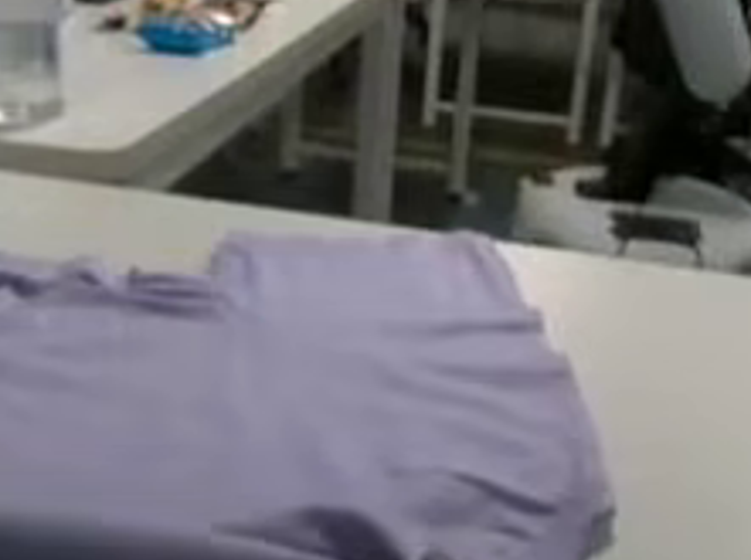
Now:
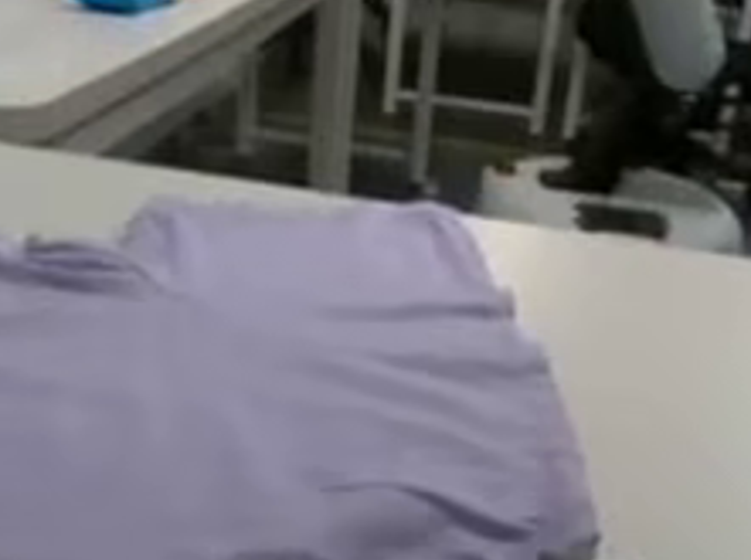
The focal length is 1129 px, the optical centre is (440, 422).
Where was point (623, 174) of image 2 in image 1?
[657, 183]
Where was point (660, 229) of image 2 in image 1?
[692, 237]
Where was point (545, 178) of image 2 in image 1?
[581, 188]
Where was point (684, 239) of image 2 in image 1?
[715, 248]
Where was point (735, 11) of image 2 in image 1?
out of view
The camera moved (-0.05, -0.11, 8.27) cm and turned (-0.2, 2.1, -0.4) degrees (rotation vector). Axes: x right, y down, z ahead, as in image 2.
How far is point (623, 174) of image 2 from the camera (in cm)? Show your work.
In image 1: (657, 183)
Lens distortion: small
With the camera's turn undone = (657, 183) rotated by (0.2, -2.1, 0.4) degrees = (616, 182)
Disparity in y = 182 - 174 = 8 px, too small to triangulate
Depth ≈ 242.6 cm
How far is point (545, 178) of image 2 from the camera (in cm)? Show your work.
In image 1: (581, 188)
Lens distortion: small
With the camera's turn undone = (581, 188) rotated by (0.2, -2.1, 0.4) degrees = (541, 186)
Disparity in y = 186 - 178 = 8 px, too small to triangulate
Depth ≈ 240.6 cm
